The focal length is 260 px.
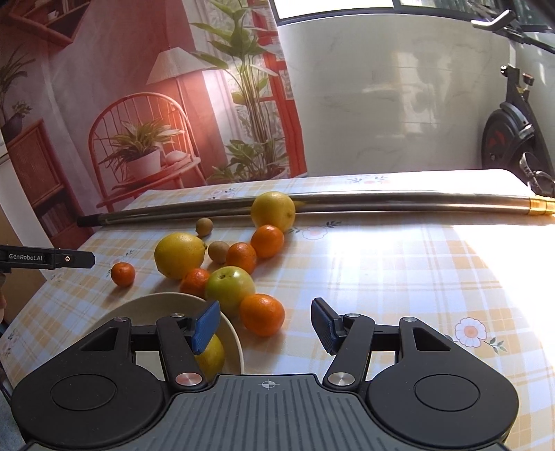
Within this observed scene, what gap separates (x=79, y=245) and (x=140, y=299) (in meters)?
0.908

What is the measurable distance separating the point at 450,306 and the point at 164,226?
447mm

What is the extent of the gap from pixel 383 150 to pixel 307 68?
0.593 m

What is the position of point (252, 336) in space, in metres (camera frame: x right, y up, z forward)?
(-0.012, -0.083, 0.219)

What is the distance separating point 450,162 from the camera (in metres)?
1.129

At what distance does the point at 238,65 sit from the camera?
883mm

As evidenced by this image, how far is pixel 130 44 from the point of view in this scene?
2.142 ft

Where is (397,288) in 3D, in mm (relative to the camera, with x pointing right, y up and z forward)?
(124, -43, 219)

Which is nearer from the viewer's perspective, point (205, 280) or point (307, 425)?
point (307, 425)

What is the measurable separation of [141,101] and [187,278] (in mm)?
863

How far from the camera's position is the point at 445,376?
4.9cm

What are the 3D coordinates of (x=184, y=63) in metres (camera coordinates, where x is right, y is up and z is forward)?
(-0.310, 0.685, 0.787)

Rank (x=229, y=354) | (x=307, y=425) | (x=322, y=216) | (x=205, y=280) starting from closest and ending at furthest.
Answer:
(x=307, y=425) → (x=229, y=354) → (x=205, y=280) → (x=322, y=216)

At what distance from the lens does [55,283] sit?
1.250 feet

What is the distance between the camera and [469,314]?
167mm

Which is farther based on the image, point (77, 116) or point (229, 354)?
point (77, 116)

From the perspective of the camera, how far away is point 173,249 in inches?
11.13

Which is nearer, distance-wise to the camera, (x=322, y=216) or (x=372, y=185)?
(x=322, y=216)

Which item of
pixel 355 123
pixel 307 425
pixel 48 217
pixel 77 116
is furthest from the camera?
pixel 355 123

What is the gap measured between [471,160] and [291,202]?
140.3 cm

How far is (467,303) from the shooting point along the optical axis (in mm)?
177

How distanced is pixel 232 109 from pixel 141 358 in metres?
0.999

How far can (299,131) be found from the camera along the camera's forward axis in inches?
44.80
